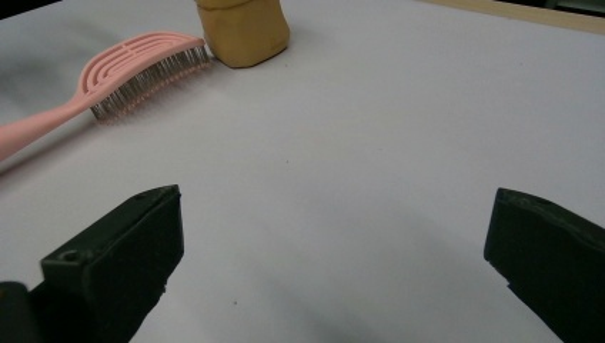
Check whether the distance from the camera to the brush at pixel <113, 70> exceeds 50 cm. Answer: no
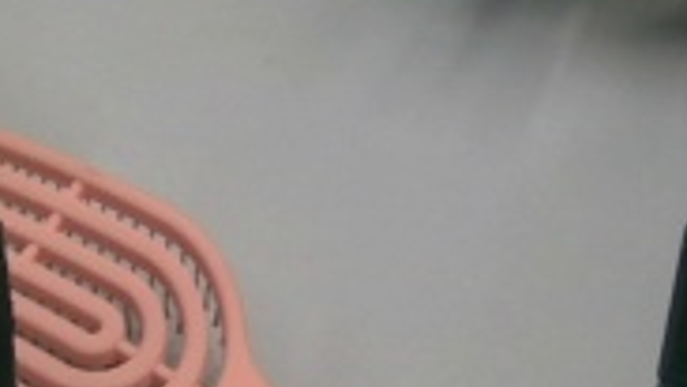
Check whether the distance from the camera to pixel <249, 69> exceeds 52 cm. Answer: no
